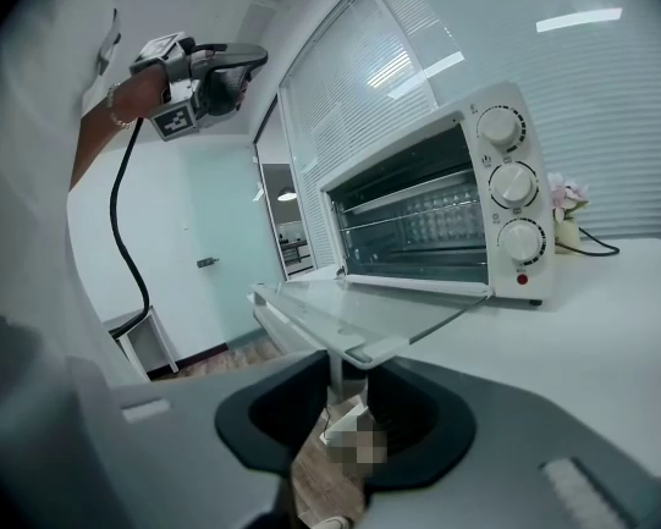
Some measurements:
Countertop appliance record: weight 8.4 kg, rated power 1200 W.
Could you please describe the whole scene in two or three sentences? A white countertop oven with its glass door folded down sits on a white surface, with pink flowers beside it and window blinds behind. Dark gripper jaws are at the edge of the open door in the foreground, and at the upper left an arm with a bracelet reaches out with a device bearing black-and-white square markers. A pale wall and a wood-look floor are visible in the background.
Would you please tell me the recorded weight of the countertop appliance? The recorded weight of the countertop appliance is 8.4 kg.
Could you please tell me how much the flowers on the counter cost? I'm sorry, but I can't tell the price of the flowers from the photo.
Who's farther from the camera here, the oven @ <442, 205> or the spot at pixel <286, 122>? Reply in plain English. I think the spot at pixel <286, 122>.
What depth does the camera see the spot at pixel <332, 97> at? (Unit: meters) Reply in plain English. Its depth is about 0.86 m.
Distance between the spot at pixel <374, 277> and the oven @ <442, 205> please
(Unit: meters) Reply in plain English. Approximately 0.22 m.
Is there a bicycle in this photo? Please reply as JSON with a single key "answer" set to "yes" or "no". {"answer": "no"}
